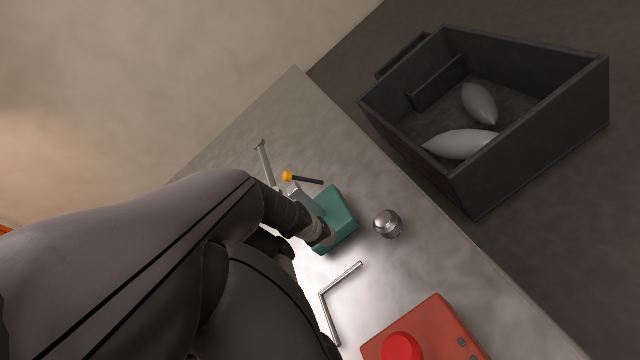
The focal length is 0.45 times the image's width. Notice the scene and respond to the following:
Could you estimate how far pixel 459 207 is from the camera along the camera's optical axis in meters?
1.41

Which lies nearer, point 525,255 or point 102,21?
point 525,255

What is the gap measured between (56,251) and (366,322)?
1.829ft

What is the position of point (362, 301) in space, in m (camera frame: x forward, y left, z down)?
(0.561, -0.080, 0.229)

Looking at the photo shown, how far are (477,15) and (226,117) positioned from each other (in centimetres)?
280.9

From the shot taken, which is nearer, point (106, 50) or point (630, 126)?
point (630, 126)

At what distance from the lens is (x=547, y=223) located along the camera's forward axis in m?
1.21

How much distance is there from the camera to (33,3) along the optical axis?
104.38 inches

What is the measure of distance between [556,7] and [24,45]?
4334mm

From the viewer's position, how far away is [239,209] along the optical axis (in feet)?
0.32

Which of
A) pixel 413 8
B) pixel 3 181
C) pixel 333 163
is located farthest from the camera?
pixel 3 181

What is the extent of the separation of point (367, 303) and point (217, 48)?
341.5 centimetres

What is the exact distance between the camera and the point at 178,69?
3.27 metres

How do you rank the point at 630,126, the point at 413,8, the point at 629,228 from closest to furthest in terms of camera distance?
the point at 629,228 < the point at 630,126 < the point at 413,8

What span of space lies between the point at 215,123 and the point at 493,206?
10.677 ft

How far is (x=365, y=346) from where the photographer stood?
45.0 cm

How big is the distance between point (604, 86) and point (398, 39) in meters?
1.94

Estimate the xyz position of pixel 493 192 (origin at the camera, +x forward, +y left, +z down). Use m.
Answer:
(1.289, -0.751, 0.054)

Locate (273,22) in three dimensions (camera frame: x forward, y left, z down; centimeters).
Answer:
(329.6, 51.5, -174.3)

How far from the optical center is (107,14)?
9.323 ft

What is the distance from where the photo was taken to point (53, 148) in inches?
130.80

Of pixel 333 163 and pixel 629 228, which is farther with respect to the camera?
pixel 629 228

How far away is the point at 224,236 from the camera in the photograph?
0.280 ft
